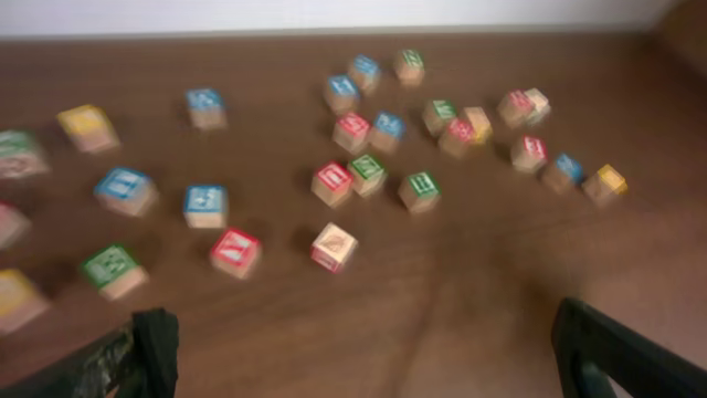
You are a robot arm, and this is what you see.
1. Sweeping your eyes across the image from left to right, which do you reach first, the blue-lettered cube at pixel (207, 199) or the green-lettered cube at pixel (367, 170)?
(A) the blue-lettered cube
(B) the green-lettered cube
(A)
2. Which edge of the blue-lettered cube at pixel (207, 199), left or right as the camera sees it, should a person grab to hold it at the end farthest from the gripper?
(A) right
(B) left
(B)
